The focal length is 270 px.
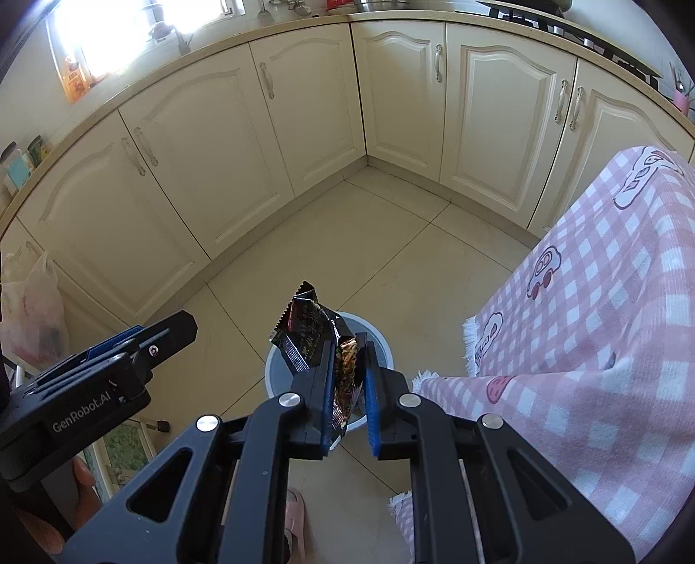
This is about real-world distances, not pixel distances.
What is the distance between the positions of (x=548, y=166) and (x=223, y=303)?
119.2 centimetres

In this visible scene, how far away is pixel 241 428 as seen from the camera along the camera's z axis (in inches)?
2.79

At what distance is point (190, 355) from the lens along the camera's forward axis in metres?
0.80

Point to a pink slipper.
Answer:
(296, 512)

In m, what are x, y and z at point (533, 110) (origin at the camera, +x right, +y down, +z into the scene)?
(0.532, -0.490, 0.498)

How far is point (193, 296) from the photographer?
945mm

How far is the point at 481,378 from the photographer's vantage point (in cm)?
16.3

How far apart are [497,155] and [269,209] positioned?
86.0 cm

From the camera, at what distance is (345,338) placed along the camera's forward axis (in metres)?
0.12

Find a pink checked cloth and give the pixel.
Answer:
(608, 304)

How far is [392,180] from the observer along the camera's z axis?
116.8 cm

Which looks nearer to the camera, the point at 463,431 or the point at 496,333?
the point at 463,431

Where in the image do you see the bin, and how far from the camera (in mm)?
(382, 347), 480 mm

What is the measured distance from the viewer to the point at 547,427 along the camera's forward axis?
2.98 inches

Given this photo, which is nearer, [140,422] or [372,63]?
[140,422]

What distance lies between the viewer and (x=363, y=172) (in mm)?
1228

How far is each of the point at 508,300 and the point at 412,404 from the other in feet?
0.89

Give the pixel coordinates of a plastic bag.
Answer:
(31, 313)

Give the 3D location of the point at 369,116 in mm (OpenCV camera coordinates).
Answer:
(101, -722, 1002)

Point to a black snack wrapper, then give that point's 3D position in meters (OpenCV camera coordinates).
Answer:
(311, 332), at (-0.018, 0.025, 0.133)

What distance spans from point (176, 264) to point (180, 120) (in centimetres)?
49.4

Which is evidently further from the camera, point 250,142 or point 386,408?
point 250,142
